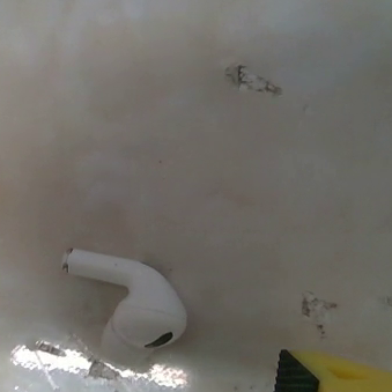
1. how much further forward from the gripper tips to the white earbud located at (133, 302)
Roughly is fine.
0.02 m
